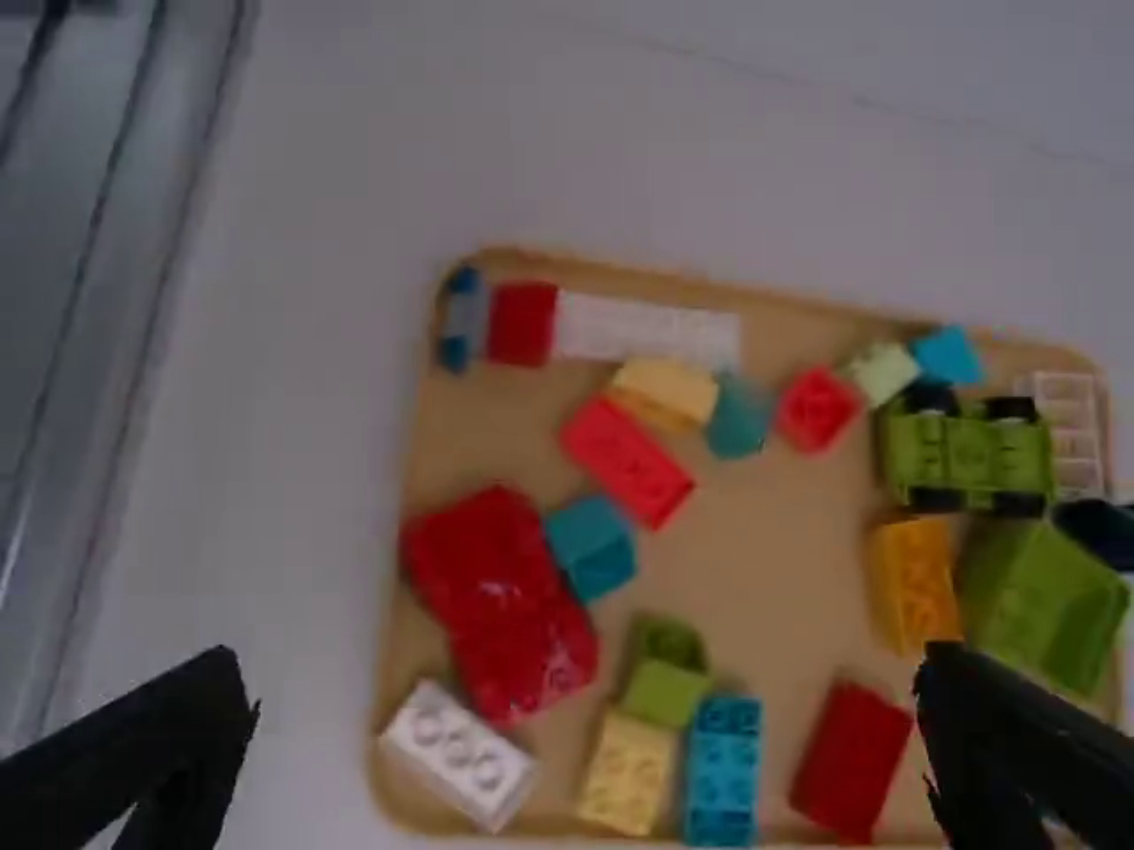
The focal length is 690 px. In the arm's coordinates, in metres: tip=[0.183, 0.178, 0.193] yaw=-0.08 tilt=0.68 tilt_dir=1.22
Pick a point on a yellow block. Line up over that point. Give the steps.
Yellow block: pixel (628, 769)
Spot straight below the gripper: (481, 603)
Offset right in the picture ≈ 0.065 m
Offset up in the picture ≈ -0.071 m
Picture right, in the arm's axes = (cos(yaw), sin(yaw)) = (cos(-0.08), sin(-0.08)) = (0.997, -0.080)
Picture up, in the arm's axes = (-sin(yaw), cos(yaw)) = (0.080, 0.997)
Move = offset right × picture right + offset up × picture up = 0.065 × (0.997, -0.080) + (-0.071) × (0.080, 0.997) = (0.059, -0.076) m
Target = tip + move = (0.183, 0.178) + (0.059, -0.076) = (0.242, 0.102) m
Distance to move = √(0.059² + (-0.076)²) = 0.096 m
Lined up to begin with (within 0.02 m)? 0.096 ≥ 0.02, so no
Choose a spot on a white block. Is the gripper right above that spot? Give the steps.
White block: pixel (456, 755)
Spot straight below the gripper: (481, 603)
Offset right in the picture ≈ -0.008 m
Offset up in the picture ≈ -0.063 m
Picture right, in the arm's axes = (cos(yaw), sin(yaw)) = (cos(-0.08), sin(-0.08)) = (0.997, -0.080)
Picture up, in the arm's axes = (-sin(yaw), cos(yaw)) = (0.080, 0.997)
Move = offset right × picture right + offset up × picture up = -0.008 × (0.997, -0.080) + (-0.063) × (0.080, 0.997) = (-0.013, -0.062) m
Target = tip + move = (0.183, 0.178) + (-0.013, -0.062) = (0.170, 0.116) m
Distance to move = √((-0.013)² + (-0.062)²) = 0.063 m
Lined up (within 0.02 m)? 0.063 ≥ 0.02, so no
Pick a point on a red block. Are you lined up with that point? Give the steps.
Red block: pixel (849, 762)
Spot straight below the gripper: (481, 603)
Offset right in the picture ≈ 0.168 m
Offset up in the picture ≈ -0.074 m
Picture right, in the arm's axes = (cos(yaw), sin(yaw)) = (cos(-0.08), sin(-0.08)) = (0.997, -0.080)
Picture up, in the arm's axes = (-sin(yaw), cos(yaw)) = (0.080, 0.997)
Move = offset right × picture right + offset up × picture up = 0.168 × (0.997, -0.080) + (-0.074) × (0.080, 0.997) = (0.162, -0.087) m
Target = tip + move = (0.183, 0.178) + (0.162, -0.087) = (0.345, 0.091) m
Distance to move = √(0.162² + (-0.087)²) = 0.184 m
Lined up (within 0.02 m)? 0.184 ≥ 0.02, so no
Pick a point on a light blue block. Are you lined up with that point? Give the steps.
Light blue block: pixel (723, 769)
Spot straight below the gripper: (481, 603)
Offset right in the picture ≈ 0.108 m
Offset up in the picture ≈ -0.074 m
Picture right, in the arm's axes = (cos(yaw), sin(yaw)) = (cos(-0.08), sin(-0.08)) = (0.997, -0.080)
Picture up, in the arm's axes = (-sin(yaw), cos(yaw)) = (0.080, 0.997)
Move = offset right × picture right + offset up × picture up = 0.108 × (0.997, -0.080) + (-0.074) × (0.080, 0.997) = (0.102, -0.082) m
Target = tip + move = (0.183, 0.178) + (0.102, -0.082) = (0.285, 0.096) m
Distance to move = √(0.102² + (-0.082)²) = 0.131 m
Lined up (within 0.02 m)? 0.131 ≥ 0.02, so no
